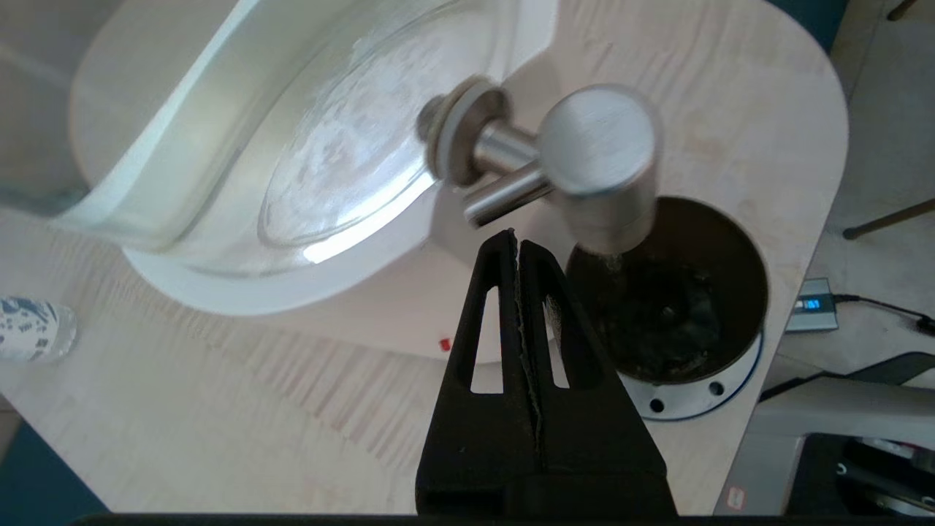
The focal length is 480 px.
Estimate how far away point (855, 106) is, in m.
1.008
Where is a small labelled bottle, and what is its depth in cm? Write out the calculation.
Location: (33, 329)
Opposite edges: (39, 299), (39, 363)
Span in the image = 363 - 299 = 64 px
Real span ~ 7.0 cm
Distance = focal length * real span / span in the image = 480 * 7.0 / 64 = 52.5 cm
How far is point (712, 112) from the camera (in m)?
0.365
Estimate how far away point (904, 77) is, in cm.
99.0
